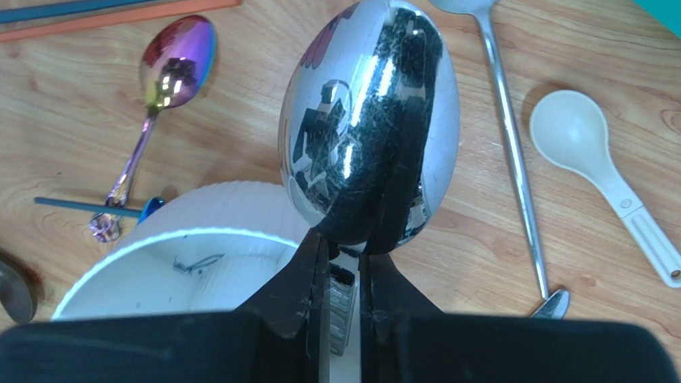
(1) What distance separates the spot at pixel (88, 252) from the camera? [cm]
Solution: 30
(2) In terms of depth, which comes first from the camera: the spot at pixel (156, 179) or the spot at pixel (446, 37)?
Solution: spot at pixel (446, 37)
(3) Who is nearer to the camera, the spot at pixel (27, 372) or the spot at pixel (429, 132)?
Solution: spot at pixel (27, 372)
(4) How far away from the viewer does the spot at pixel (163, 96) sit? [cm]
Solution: 24
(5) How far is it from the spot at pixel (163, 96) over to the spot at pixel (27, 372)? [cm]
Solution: 23
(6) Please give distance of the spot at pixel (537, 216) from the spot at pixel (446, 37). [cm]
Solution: 11
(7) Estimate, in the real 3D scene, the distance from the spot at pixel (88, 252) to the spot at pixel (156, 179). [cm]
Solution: 8
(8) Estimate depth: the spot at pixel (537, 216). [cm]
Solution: 24
